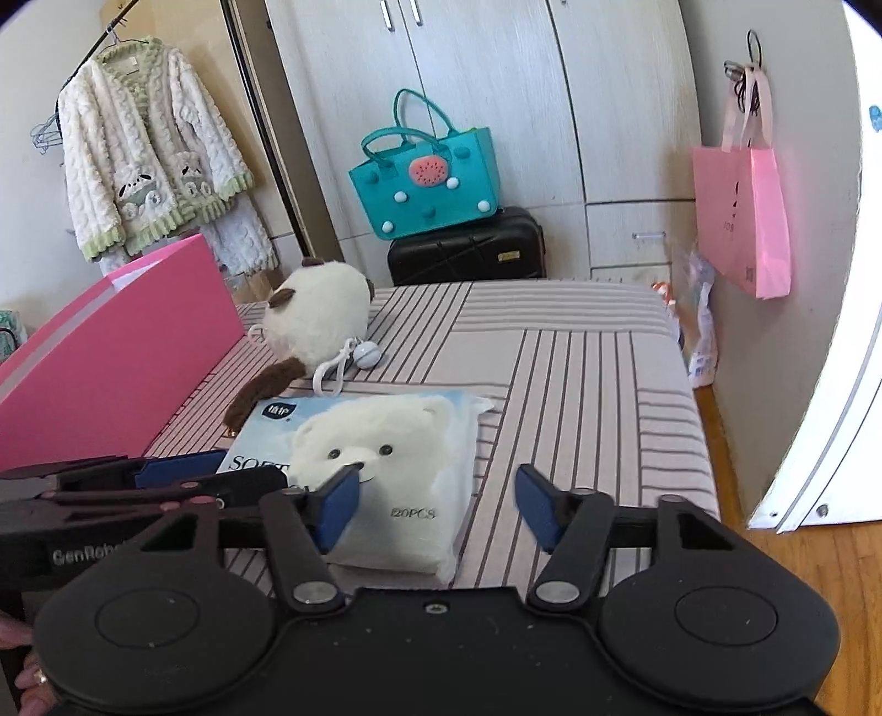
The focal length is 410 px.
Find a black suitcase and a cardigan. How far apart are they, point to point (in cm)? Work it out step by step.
Black suitcase: at (469, 248), depth ≈ 82.1 cm
Cardigan: at (148, 154), depth ≈ 73.6 cm
Difference in the image plane ≈ 85.9 cm
Depth difference = 82.1 - 73.6 = 8.5 cm
Total distance = √(difference in the image plane² + depth difference²) = √(85.9² + 8.5²) = 86.3 cm
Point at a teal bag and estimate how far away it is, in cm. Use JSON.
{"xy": [424, 176], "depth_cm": 76.3}
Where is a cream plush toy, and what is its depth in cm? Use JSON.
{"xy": [320, 319], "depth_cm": 24.2}
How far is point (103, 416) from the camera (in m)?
0.211
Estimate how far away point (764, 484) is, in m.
0.610
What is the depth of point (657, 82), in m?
0.665
